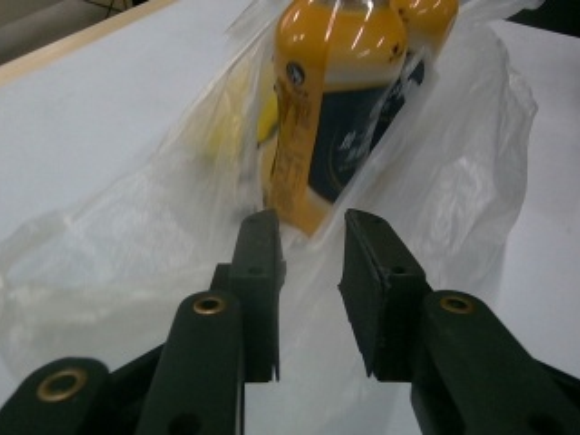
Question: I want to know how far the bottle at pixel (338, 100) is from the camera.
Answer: The depth is 17.0 cm.

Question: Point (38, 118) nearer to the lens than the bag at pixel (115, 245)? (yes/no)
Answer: no

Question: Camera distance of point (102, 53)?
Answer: It's about 39.6 cm away.

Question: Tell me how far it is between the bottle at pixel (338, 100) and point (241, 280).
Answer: Around 11.6 cm.

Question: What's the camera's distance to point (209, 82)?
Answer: That's 35.0 cm.

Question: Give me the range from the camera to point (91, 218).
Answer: 25.5 cm.

